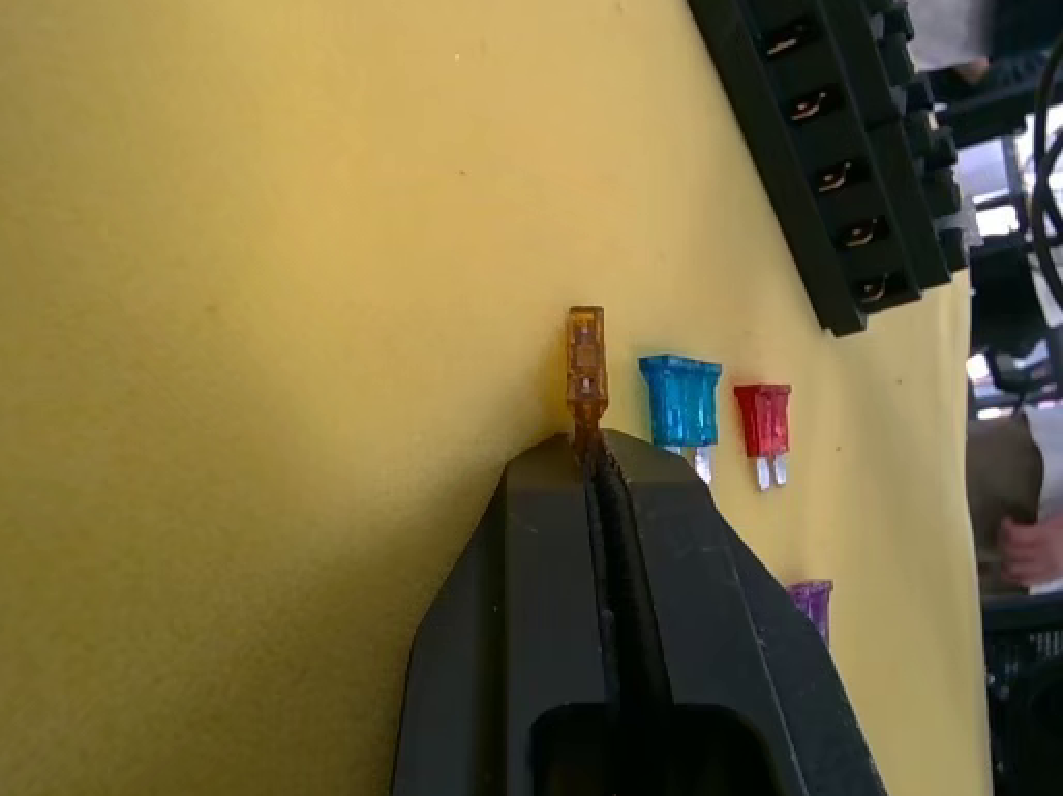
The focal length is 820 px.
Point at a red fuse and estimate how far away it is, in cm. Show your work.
Location: (764, 402)
Opposite edges: (763, 385), (763, 488)
Apparent span = 488 - 385 = 103 px
Physical span ~ 1.9 cm
Depth = focal length * physical span / apparent span = 820 * 1.9 / 103 = 15.1 cm
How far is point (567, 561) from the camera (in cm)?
7.0
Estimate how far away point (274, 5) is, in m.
0.077
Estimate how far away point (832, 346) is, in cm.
21.0
